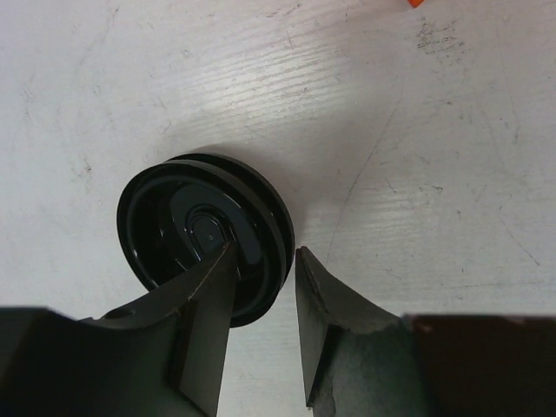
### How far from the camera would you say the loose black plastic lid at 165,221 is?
7.1 inches

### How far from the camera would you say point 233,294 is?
5.4 inches

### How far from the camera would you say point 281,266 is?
6.1 inches

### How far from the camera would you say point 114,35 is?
6.6 inches

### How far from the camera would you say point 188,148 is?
7.2 inches

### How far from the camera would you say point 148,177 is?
6.1 inches

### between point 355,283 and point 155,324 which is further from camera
point 355,283

